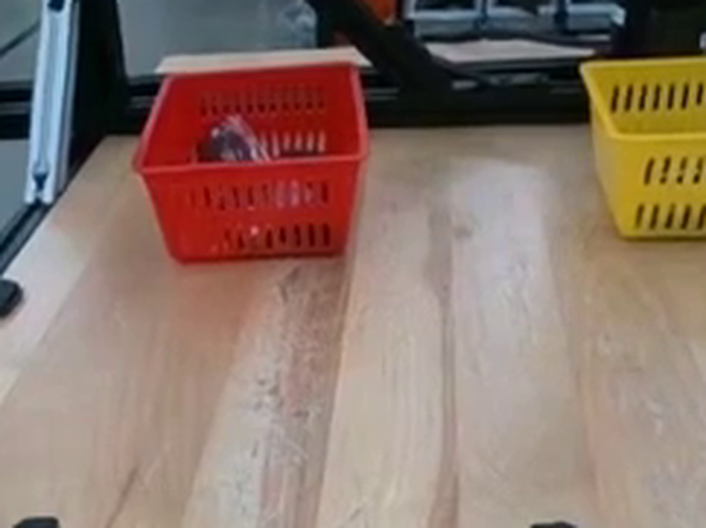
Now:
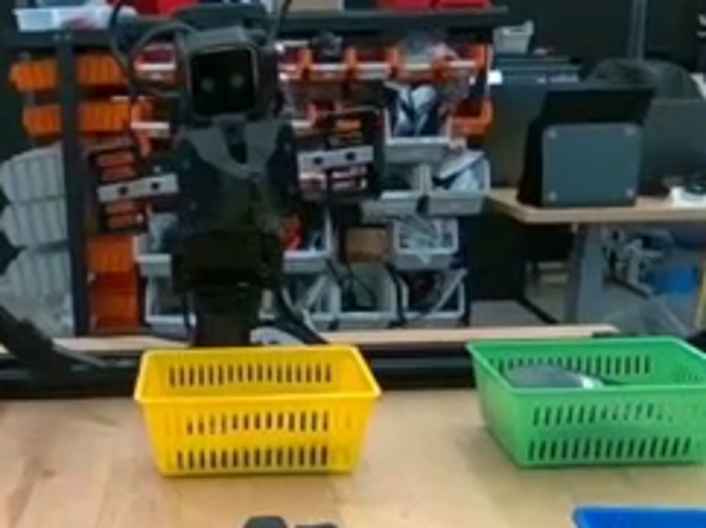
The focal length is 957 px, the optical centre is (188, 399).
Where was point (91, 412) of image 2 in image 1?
[484, 145]
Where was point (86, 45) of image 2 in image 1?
out of view
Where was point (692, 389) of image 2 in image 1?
out of view
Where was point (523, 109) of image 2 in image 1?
out of view
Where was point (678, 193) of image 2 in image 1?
out of view
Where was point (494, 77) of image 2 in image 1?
out of view
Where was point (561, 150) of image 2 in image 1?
out of view
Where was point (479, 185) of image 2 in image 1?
out of view
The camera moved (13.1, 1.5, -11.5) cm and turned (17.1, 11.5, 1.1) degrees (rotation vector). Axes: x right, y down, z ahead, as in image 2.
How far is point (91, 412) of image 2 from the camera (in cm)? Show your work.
Match in image 1: (484, 145)
Lens distortion: small
With the camera's turn undone = (484, 145) rotated by (-17.1, -11.5, -1.1) degrees = (274, 438)
Parallax in x = 274 - 91 = 183 px
Pixels from centre = 274 - 188 = 86 px
Depth = (focal length * move right - pixels from centre * move ahead) / parallax = (957 * 13.1 - 86 * (-11.5)) / 183 = (12536.7 - (-989)) / 183 = 13525.7 / 183 = 73.9 cm
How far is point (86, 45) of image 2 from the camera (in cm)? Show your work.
Match in image 1: out of view, so can't triangulate
Depth: about 238.9 cm
